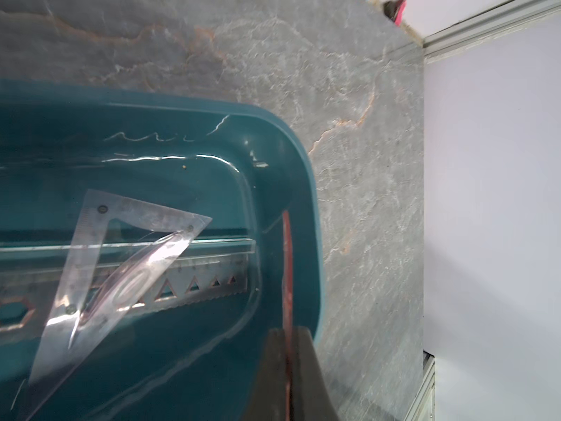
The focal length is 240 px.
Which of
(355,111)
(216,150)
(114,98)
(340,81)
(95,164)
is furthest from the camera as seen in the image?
(355,111)

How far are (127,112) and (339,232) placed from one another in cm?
25.0

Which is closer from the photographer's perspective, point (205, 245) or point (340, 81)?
point (205, 245)

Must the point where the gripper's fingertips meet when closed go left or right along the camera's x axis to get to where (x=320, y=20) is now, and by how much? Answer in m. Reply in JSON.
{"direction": "right", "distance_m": 0.042}

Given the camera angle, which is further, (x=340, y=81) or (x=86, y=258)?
(x=340, y=81)

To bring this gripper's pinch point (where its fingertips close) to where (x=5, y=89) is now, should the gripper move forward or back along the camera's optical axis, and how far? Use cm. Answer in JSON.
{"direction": "back", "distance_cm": 3.2}

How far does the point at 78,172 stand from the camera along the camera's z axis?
12.0 centimetres

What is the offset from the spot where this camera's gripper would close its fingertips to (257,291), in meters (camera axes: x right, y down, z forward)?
(-0.019, 0.014, 0.103)

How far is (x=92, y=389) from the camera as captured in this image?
0.431 feet

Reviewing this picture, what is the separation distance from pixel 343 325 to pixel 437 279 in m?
0.362

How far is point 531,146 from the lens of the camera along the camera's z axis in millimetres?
415

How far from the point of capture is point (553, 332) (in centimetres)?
44.3

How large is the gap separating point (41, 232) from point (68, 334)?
0.052m

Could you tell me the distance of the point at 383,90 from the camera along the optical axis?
1.150 feet

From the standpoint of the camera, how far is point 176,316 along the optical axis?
0.160m

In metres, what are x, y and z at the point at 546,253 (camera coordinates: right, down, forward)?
(0.479, 0.072, 0.426)

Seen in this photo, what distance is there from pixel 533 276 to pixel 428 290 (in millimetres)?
181

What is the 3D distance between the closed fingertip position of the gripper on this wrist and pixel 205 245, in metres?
0.094

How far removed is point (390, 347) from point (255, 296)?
35.0 centimetres

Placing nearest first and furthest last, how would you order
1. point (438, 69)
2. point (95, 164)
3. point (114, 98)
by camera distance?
point (114, 98) → point (95, 164) → point (438, 69)

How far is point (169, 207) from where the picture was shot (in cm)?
15.2

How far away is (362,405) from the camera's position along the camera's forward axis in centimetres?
36.1

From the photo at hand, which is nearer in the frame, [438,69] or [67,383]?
[67,383]

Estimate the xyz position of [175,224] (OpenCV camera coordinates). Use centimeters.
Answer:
(-6.6, 0.8, 14.8)

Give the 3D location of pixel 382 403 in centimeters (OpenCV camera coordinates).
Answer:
(17.4, 31.1, 40.9)

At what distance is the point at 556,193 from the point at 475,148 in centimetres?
13.7

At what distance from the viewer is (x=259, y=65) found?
0.198 metres
